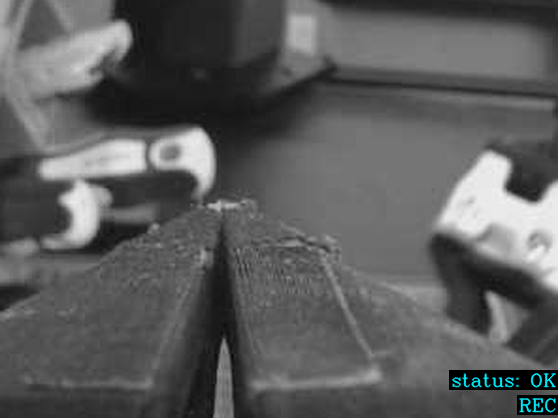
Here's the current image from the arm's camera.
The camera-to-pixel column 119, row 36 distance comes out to 53 cm.
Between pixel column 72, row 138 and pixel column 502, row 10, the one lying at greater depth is pixel column 502, row 10.
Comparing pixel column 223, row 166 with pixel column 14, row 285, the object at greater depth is pixel column 223, row 166.
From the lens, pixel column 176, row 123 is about 78 cm away.
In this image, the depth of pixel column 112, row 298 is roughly 11 cm.
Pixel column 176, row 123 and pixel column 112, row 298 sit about 68 cm from each other.
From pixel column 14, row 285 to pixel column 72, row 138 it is 36 cm.
